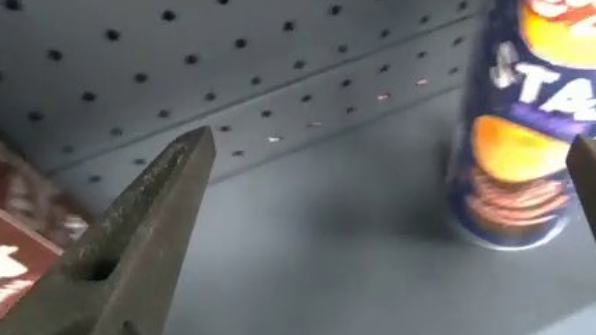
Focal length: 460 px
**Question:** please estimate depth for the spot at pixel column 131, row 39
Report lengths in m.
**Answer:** 0.21

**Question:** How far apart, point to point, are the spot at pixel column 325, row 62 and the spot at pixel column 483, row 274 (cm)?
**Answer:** 14

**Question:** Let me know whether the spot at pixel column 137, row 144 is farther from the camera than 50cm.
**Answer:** No.

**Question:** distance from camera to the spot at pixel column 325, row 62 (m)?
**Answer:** 0.25

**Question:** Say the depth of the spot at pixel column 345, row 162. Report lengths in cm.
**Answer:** 28

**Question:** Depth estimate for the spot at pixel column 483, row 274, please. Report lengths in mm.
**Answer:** 222

